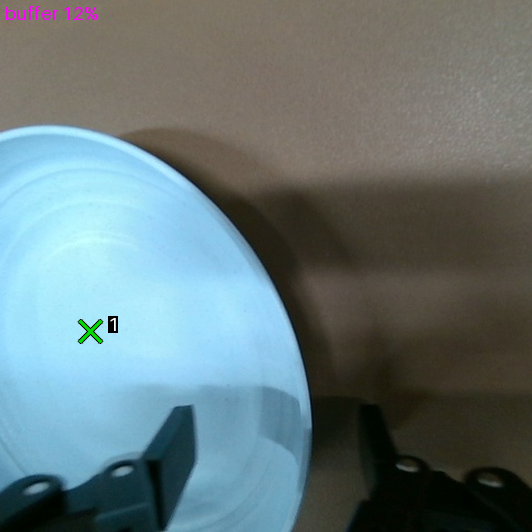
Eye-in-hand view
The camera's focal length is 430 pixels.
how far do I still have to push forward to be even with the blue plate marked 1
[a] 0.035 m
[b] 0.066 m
a
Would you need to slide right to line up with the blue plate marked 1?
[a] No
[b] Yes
a
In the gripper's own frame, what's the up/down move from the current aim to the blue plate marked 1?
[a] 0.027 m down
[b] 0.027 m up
b
